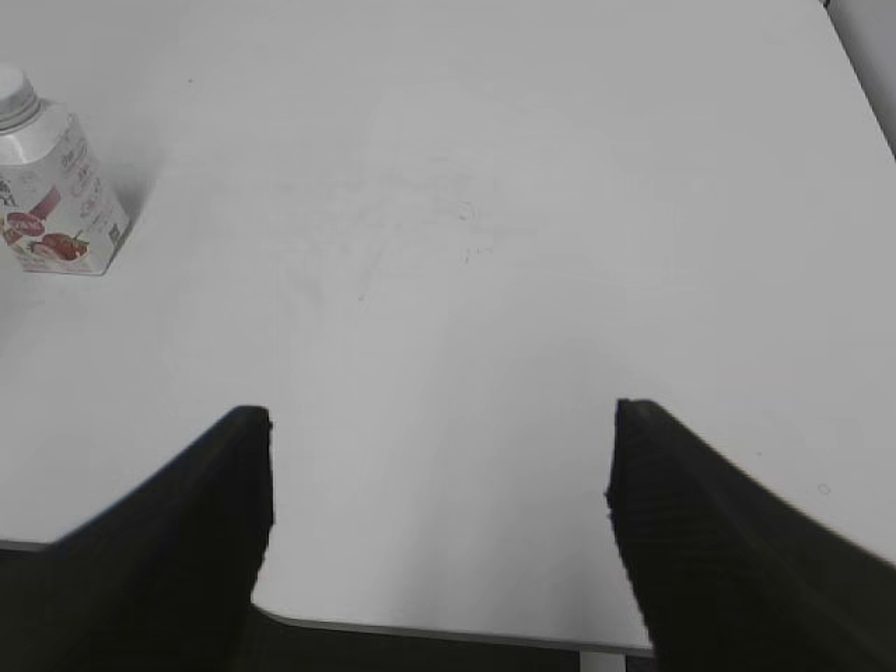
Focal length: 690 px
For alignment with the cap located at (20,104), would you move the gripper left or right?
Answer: Left
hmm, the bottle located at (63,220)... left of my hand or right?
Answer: Left
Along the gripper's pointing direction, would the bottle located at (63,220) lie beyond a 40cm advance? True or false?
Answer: False
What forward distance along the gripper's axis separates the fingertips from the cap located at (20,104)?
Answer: Roughly 28.3cm
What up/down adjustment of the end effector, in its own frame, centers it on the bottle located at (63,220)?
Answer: Down 4.7cm
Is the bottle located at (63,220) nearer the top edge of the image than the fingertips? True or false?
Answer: True
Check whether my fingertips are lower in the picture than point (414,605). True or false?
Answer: False
